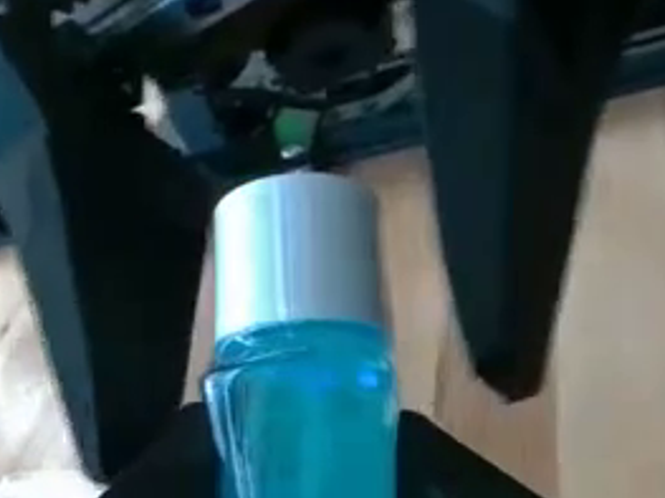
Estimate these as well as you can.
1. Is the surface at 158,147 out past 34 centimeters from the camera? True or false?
False.
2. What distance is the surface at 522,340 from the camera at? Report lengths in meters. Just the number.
0.086
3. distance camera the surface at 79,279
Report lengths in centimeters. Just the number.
11.2
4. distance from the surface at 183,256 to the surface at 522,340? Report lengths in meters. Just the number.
0.072
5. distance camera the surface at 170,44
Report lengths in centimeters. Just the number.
14.5
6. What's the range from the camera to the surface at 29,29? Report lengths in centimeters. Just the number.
13.2
